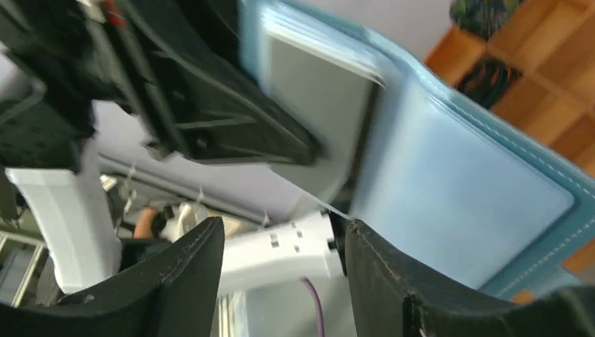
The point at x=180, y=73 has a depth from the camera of 20.5cm.
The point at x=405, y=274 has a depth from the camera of 8.9cm.
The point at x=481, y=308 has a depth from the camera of 6.5cm.
